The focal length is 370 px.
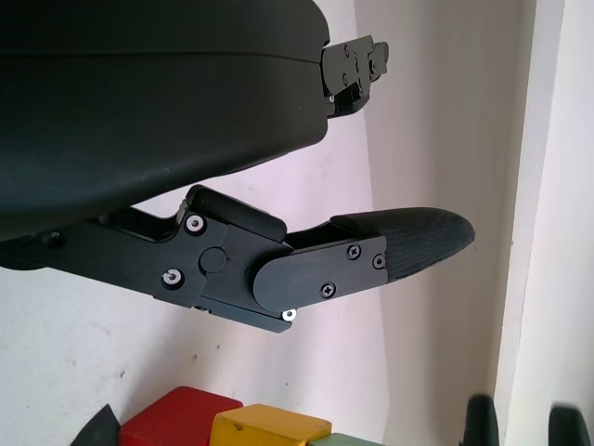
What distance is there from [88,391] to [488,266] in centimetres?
45.2

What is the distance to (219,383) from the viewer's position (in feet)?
0.66

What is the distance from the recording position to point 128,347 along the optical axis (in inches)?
5.80

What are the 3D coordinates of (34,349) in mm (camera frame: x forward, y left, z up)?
(116, 84, -41)

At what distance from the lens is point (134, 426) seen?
0.473 feet

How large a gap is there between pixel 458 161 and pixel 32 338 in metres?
0.42

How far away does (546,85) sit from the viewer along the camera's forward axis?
341 mm

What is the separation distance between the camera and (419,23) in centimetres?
37.9

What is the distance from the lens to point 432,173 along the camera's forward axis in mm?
441

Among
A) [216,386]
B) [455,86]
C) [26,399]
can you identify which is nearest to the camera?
[26,399]

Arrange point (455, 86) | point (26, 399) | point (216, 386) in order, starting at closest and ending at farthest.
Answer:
point (26, 399) → point (216, 386) → point (455, 86)

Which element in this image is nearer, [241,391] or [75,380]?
[75,380]

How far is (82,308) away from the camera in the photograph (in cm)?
12.9

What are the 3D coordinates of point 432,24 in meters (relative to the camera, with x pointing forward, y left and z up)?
(0.374, -0.142, 0.203)

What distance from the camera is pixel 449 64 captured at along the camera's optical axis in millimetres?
382

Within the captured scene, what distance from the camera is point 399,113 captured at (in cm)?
42.9

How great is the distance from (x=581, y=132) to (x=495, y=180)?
0.09 meters

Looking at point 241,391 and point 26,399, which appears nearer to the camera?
point 26,399

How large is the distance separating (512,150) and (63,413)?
429mm

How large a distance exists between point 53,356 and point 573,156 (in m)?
0.48

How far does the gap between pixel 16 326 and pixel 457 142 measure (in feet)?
1.38

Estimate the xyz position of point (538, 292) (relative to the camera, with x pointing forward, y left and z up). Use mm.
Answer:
(466, -313, -92)

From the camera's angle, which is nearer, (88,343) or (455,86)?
(88,343)
